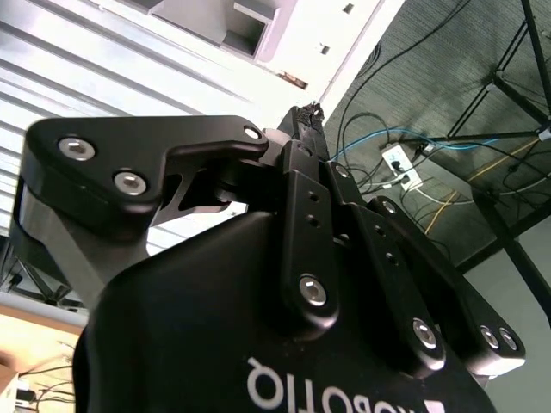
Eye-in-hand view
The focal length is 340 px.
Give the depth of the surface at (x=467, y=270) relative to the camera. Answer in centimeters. 167.0 centimeters
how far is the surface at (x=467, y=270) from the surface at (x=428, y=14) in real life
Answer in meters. 1.211 meters
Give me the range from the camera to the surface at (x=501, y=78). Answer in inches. 43.9 inches
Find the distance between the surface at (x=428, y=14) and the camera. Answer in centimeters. 102.5 centimeters
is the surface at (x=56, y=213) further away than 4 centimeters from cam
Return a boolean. true
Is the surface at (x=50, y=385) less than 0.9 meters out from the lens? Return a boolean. false
